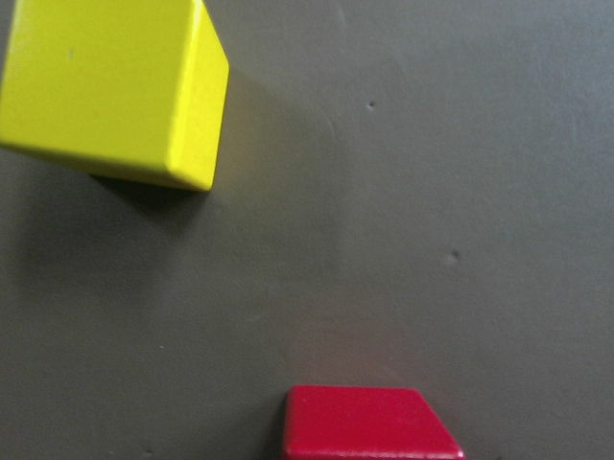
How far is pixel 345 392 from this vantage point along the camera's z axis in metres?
0.161

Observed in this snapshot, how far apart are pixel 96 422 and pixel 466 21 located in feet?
0.670

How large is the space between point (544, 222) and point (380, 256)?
64 millimetres

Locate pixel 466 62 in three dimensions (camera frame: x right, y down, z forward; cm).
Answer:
(6.0, -6.4, 16.8)

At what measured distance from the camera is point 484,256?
0.168 m

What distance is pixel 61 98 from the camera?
0.115 metres

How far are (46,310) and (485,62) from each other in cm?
18.8

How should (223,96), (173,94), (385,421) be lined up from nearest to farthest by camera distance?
(173,94) < (385,421) < (223,96)

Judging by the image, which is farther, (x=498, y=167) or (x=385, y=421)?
(x=498, y=167)

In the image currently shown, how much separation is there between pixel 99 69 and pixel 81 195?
0.064m

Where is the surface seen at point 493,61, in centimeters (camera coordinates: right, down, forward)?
(7.0, -6.5, 16.8)

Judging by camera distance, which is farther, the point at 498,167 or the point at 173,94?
the point at 498,167

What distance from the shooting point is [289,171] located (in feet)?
0.546

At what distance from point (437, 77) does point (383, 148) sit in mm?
34

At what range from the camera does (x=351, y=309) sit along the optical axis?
0.167 meters

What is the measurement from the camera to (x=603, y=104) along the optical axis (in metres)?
0.169

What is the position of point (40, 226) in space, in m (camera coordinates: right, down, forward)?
(-0.098, -0.002, 0.164)

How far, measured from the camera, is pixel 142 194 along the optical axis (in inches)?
6.51

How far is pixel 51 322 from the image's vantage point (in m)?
0.164

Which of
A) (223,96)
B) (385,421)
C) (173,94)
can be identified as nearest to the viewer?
(173,94)

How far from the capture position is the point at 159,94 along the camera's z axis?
116mm

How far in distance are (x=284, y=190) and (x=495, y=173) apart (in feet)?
0.261

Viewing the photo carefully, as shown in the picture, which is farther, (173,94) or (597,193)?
(597,193)
